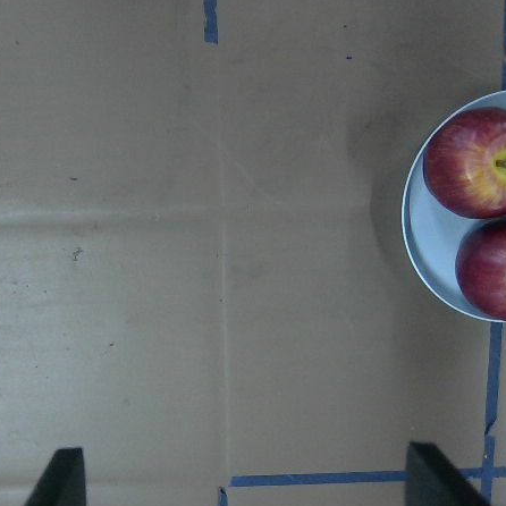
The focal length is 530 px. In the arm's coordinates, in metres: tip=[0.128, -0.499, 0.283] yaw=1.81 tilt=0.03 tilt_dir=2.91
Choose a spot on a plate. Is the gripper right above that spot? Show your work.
Plate: at (433, 230)
Where the gripper would land: (216, 311)
Error right in the image ≈ 0.173 m
Error up in the image ≈ 0.064 m
Image right, in the arm's axes = (cos(yaw), sin(yaw)) = (cos(1.81), sin(1.81)) = (-0.237, 0.972)
Image up, in the arm's axes = (-sin(yaw), cos(yaw)) = (-0.972, -0.237)
Move = error right × image right + error up × image up = 0.173 × (-0.237, 0.972) + 0.064 × (-0.972, -0.237) = (-0.103, 0.153) m
Goal = tip + move = (0.128, -0.499) + (-0.103, 0.153) = (0.025, -0.346) m
Distance to move = √((-0.103)² + 0.153²) = 0.184 m
Lined up (within 0.02 m)? 0.184 ≥ 0.02, so no
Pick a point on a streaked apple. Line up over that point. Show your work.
Streaked apple: at (485, 162)
Where the gripper would land: (216, 311)
Error right in the image ≈ 0.180 m
Error up in the image ≈ 0.109 m
Image right, in the arm's axes = (cos(yaw), sin(yaw)) = (cos(1.81), sin(1.81)) = (-0.237, 0.972)
Image up, in the arm's axes = (-sin(yaw), cos(yaw)) = (-0.972, -0.237)
Move = error right × image right + error up × image up = 0.180 × (-0.237, 0.972) + 0.109 × (-0.972, -0.237) = (-0.149, 0.149) m
Goal = tip + move = (0.128, -0.499) + (-0.149, 0.149) = (-0.021, -0.350) m
Distance to move = √((-0.149)² + 0.149²) = 0.211 m
Lined up before the move (within 0.02 m)? 0.211 ≥ 0.02, so no
